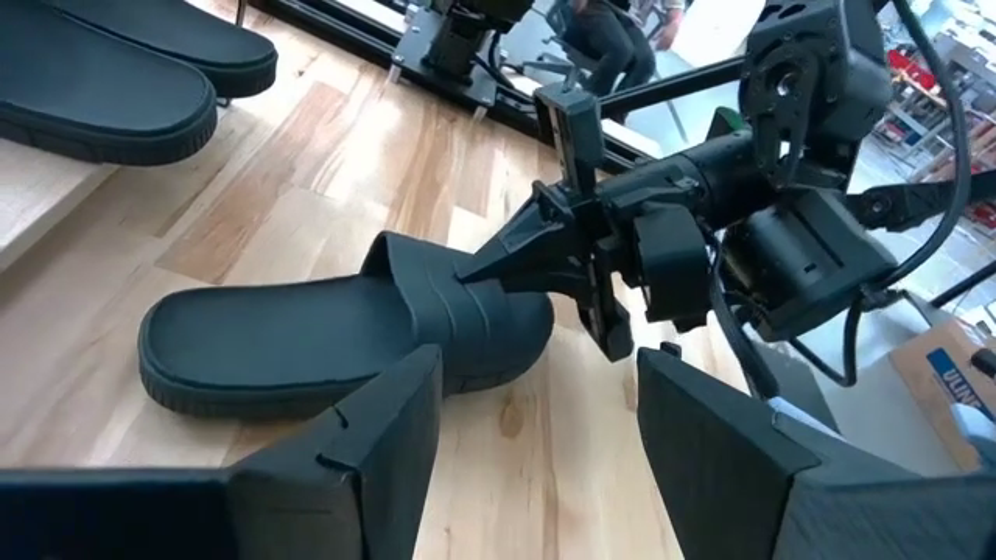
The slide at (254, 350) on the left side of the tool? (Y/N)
Y
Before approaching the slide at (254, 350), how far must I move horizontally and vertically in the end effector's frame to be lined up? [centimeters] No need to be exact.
left: 14 centimeters / down: 7 centimeters
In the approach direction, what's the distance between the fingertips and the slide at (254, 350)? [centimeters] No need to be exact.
14 centimeters
